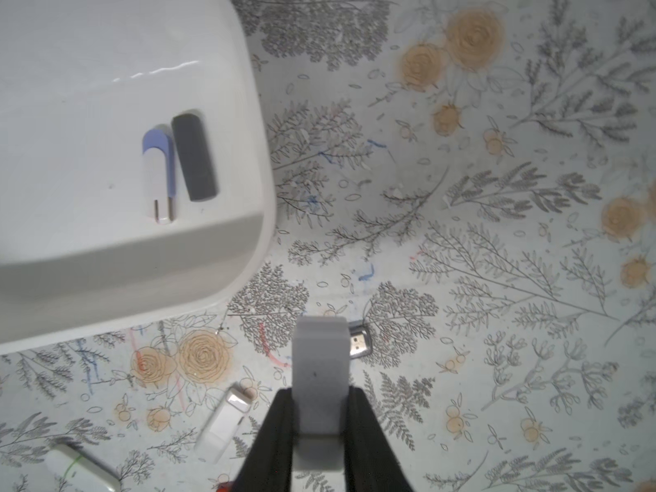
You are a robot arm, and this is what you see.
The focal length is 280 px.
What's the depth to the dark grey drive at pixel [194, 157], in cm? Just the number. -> 18.5
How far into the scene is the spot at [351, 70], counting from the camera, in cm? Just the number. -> 19.4
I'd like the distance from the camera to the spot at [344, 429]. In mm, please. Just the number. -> 86
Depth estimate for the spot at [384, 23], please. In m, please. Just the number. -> 0.193
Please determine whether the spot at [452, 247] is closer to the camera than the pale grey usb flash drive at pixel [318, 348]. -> no
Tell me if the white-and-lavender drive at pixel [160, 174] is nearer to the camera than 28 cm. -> yes
